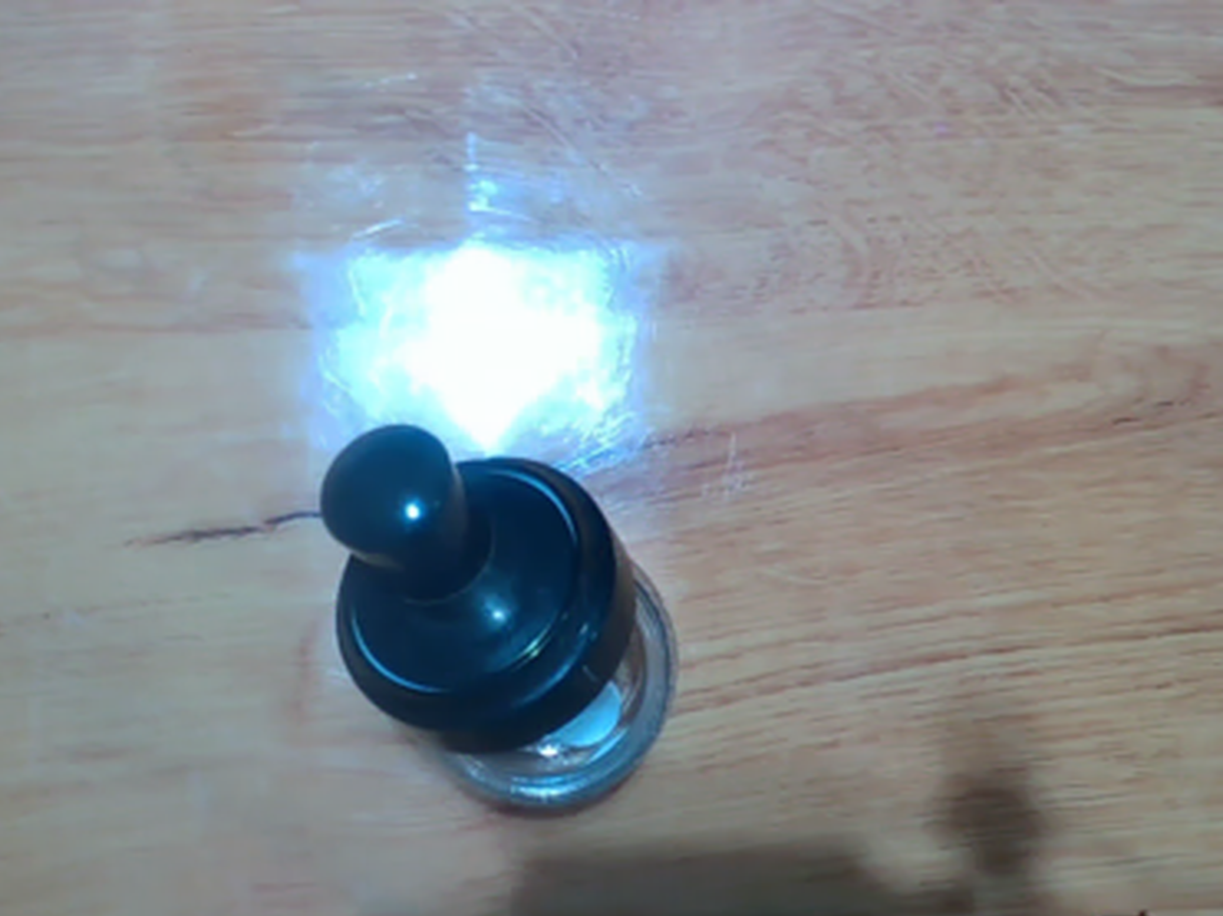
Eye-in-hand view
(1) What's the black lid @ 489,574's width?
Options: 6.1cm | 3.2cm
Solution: 6.1cm
